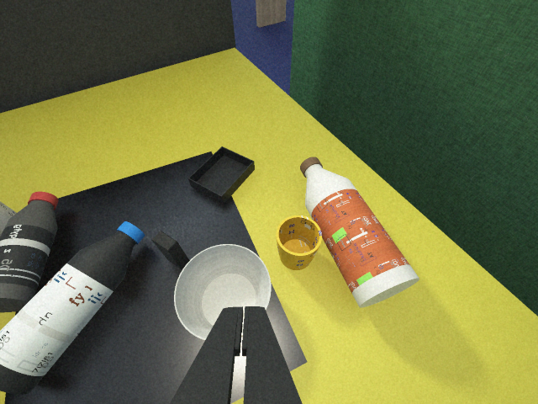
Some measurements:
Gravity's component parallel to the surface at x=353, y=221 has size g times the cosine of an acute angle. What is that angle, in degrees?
77°
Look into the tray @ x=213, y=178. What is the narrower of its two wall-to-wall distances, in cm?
6 cm
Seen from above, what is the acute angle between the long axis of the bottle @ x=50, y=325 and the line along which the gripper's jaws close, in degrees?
62°
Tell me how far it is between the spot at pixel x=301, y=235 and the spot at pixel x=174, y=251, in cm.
15 cm
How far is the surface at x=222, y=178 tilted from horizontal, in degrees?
0°
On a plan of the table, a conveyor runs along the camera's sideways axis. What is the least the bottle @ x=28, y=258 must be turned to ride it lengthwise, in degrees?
80°
